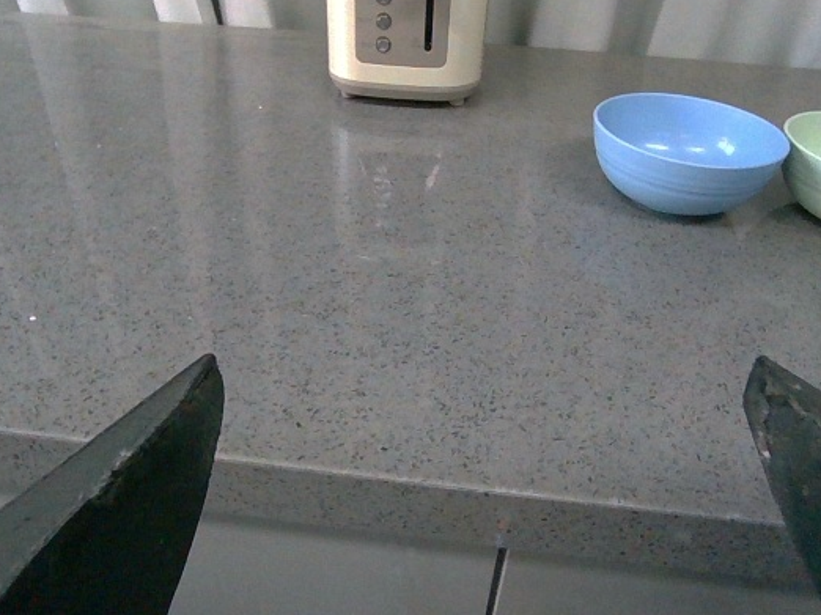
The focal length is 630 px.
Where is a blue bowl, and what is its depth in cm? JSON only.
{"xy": [700, 150], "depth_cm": 48.9}
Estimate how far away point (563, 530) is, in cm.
25.5
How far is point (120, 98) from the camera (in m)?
0.62
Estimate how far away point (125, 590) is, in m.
0.07
